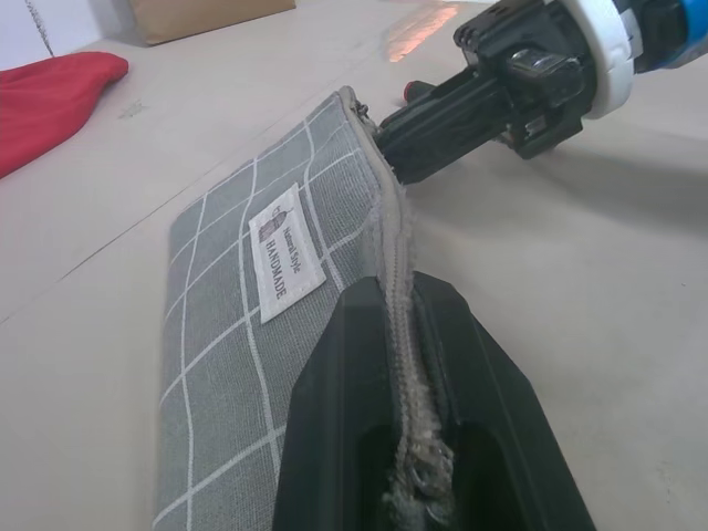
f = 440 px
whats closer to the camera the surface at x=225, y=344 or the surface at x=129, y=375 surface at x=225, y=344
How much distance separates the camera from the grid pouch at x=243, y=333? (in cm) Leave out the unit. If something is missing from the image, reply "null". 14.0
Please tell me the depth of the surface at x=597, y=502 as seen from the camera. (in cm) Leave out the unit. 12.7
